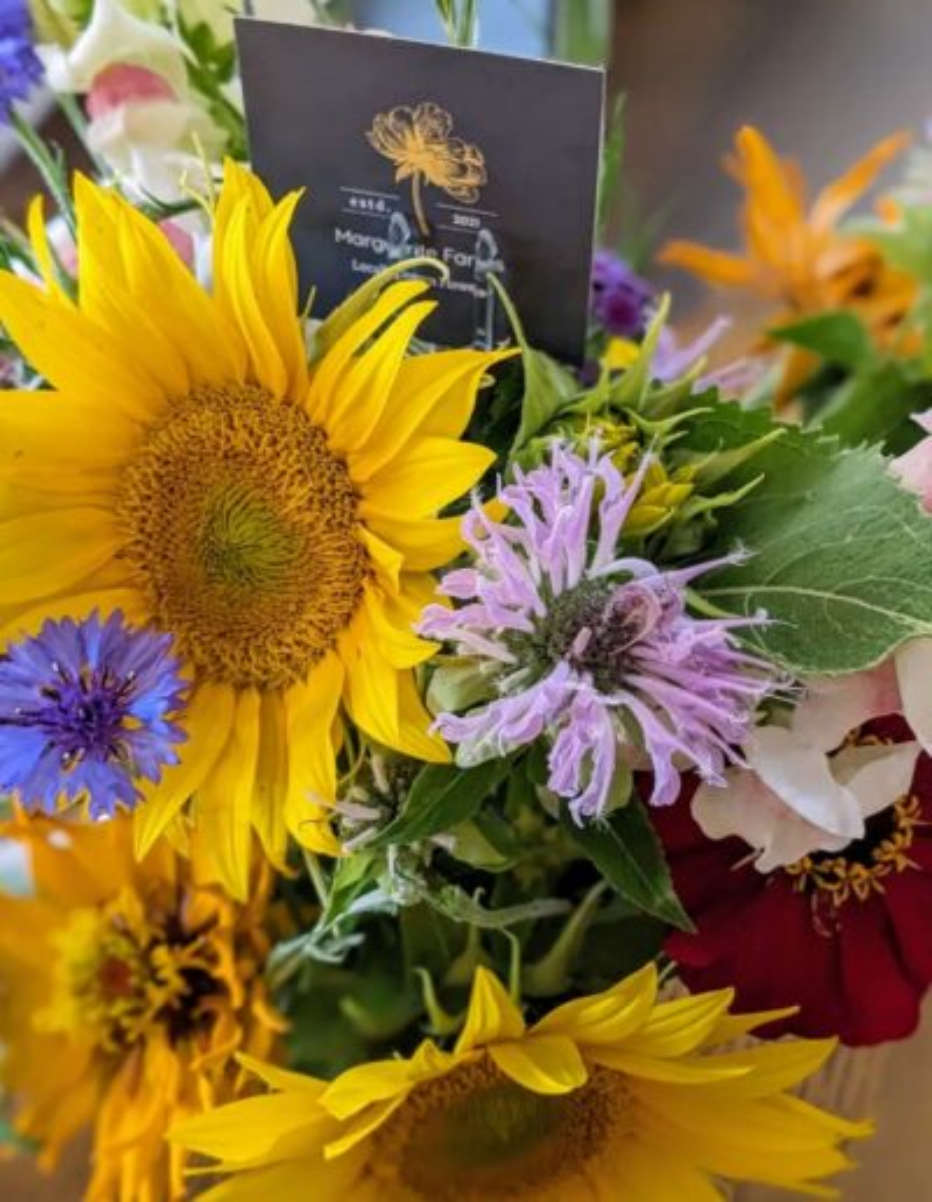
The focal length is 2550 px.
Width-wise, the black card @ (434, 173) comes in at 63 mm.
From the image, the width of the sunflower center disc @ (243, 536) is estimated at 49 mm.
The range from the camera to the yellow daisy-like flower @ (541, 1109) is 447 mm.
